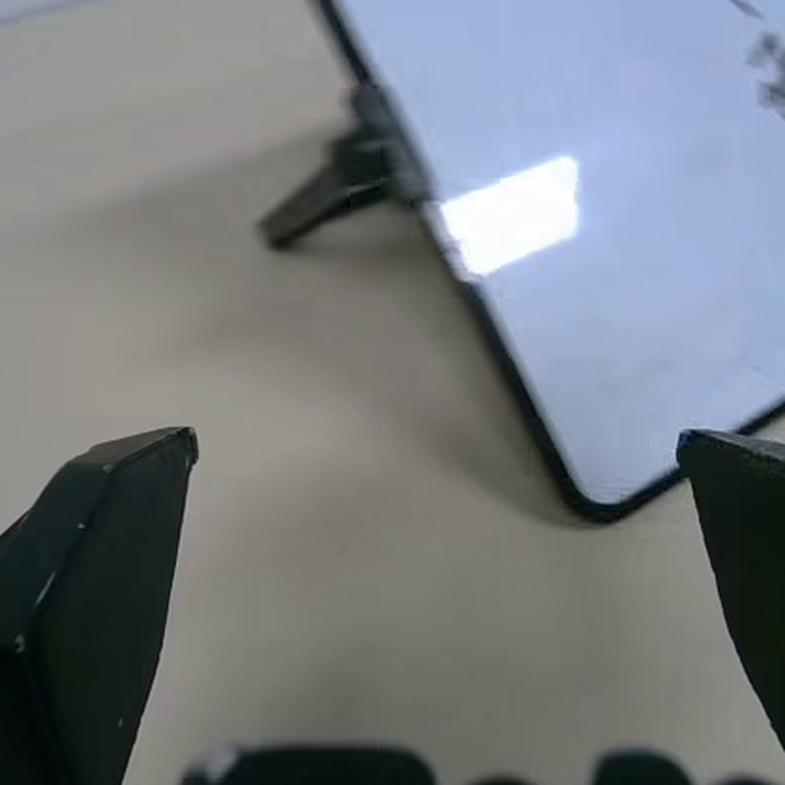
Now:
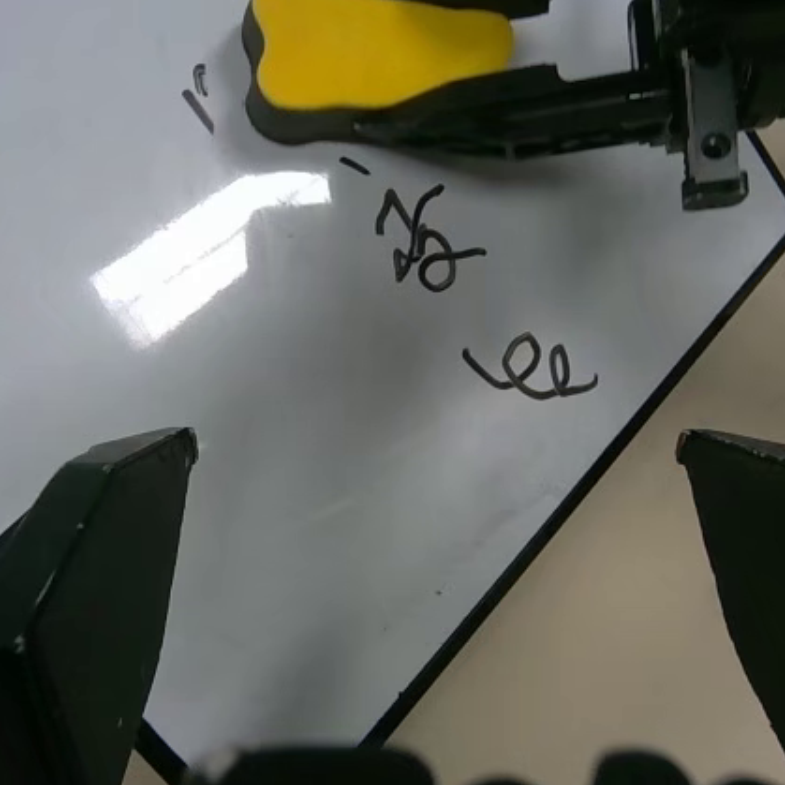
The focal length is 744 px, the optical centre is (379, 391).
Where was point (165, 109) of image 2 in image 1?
out of view
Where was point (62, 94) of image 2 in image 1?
out of view
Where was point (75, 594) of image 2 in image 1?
on the gripper
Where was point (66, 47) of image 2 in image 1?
out of view
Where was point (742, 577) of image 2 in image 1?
on the gripper
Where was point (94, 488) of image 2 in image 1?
on the gripper
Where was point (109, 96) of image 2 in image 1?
out of view
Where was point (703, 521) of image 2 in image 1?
on the gripper
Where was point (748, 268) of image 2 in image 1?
out of view
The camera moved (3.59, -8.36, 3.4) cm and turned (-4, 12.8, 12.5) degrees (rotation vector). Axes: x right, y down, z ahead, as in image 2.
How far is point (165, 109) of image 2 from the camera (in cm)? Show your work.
Match in image 1: out of view, so can't triangulate
Depth ≈ 16.3 cm
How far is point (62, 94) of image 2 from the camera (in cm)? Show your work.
Match in image 1: out of view, so can't triangulate
Depth ≈ 15.4 cm
